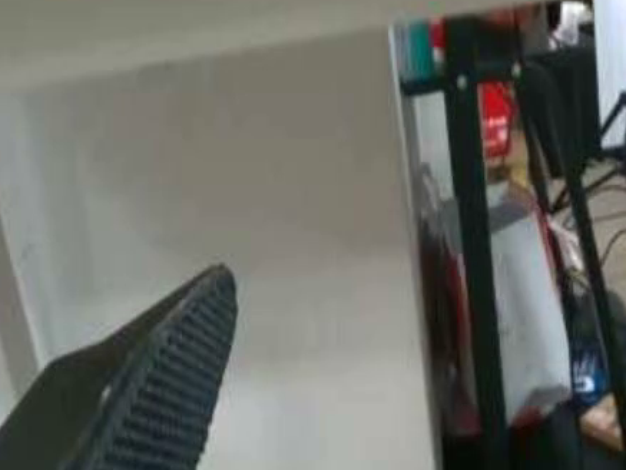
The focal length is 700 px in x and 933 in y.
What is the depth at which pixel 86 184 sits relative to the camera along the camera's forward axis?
0.877 metres

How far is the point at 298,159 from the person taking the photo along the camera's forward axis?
83.0cm

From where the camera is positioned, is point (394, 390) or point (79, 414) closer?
point (79, 414)

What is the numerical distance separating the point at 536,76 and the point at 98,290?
1.922ft

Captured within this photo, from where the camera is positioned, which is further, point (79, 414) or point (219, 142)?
point (219, 142)

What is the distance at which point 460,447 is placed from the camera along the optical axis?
1167 millimetres

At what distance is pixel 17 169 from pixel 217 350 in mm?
830

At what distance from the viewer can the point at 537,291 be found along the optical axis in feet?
3.499

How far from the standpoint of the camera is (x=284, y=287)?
34.17 inches

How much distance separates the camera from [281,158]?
83.3 cm

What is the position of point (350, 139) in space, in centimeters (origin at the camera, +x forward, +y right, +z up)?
(81.7, 4.8, 8.2)

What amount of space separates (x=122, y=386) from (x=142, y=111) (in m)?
0.775

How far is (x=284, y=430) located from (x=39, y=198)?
35.5cm

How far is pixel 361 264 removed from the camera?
84.8cm

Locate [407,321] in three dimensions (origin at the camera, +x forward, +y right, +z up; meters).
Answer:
(0.856, 0.120, -0.080)

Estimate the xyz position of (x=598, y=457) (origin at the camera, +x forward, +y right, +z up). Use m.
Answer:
(1.057, 0.455, -0.269)

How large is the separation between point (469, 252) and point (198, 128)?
1.241ft

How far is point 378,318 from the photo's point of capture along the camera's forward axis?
0.860 metres

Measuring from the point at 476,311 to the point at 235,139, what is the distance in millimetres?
379

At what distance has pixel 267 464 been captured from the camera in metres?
0.928
